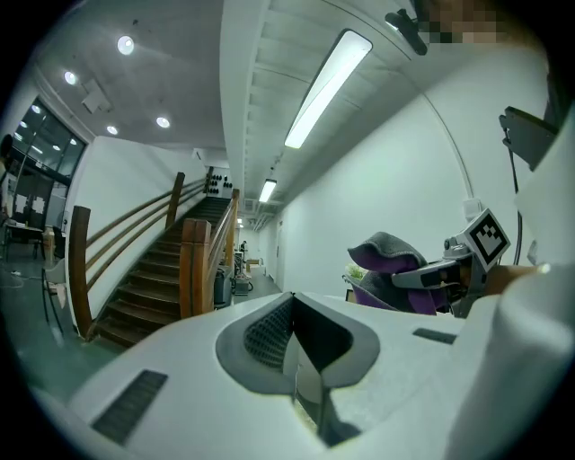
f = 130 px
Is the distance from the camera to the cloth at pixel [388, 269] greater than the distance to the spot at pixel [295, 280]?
No.
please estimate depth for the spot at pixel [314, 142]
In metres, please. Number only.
1.702
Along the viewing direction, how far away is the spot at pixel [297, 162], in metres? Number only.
2.198
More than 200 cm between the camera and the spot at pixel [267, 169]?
Yes.
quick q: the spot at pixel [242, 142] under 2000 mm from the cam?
Yes.
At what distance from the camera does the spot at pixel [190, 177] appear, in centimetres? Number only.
309.5
